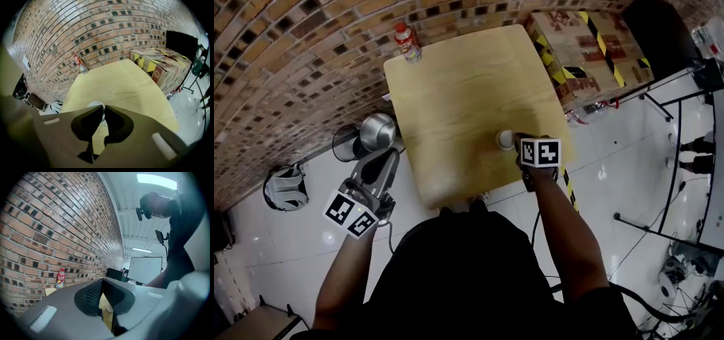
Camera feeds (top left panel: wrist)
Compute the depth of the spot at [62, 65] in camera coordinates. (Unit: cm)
From the lens, the spot at [62, 65] is about 43.5 centimetres away.
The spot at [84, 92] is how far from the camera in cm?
The estimated depth of the spot at [84, 92] from the camera is 29.0 centimetres.
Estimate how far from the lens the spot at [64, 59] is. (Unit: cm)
The picture puts the spot at [64, 59] at a depth of 39.4 centimetres.
